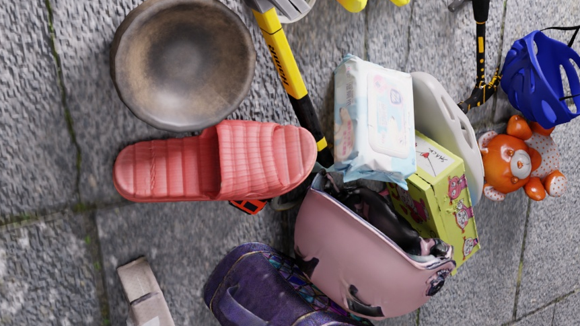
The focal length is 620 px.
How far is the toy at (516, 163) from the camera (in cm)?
110.7
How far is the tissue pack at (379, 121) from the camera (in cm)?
86.5
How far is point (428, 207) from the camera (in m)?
0.939
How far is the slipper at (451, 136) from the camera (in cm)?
99.3
